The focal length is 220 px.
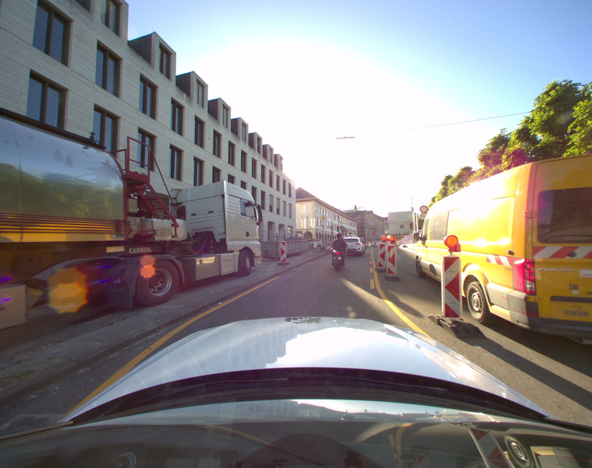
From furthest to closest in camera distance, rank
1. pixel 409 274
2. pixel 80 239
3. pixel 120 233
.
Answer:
pixel 409 274 → pixel 120 233 → pixel 80 239

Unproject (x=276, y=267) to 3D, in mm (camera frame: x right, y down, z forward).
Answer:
(-1103, 1633, 10506)

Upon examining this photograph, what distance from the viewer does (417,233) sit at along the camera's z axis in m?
7.90

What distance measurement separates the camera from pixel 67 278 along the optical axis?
15.4 ft

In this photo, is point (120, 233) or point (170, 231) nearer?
point (120, 233)

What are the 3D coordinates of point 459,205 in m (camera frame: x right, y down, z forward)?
(3.38, -0.57, 4.69)

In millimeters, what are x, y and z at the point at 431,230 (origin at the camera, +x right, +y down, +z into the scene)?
(3917, -65, 6621)

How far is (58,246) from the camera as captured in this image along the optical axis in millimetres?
3928

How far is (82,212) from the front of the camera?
3.76m

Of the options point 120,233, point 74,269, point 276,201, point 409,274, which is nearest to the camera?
point 120,233

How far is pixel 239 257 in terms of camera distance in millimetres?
7947

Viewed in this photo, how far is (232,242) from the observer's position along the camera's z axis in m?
7.66

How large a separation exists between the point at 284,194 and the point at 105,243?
33.7m

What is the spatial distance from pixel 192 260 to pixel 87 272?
207 centimetres

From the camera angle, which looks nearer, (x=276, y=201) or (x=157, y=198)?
(x=157, y=198)

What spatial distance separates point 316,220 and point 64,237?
51.5m

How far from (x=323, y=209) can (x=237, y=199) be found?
53.3 metres

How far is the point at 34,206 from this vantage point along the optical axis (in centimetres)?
327

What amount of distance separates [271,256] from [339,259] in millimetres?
6413

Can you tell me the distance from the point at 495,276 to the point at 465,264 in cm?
55

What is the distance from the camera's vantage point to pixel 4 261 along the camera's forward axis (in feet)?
10.5

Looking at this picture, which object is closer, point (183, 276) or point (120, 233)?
point (120, 233)

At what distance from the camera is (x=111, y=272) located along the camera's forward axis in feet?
15.7
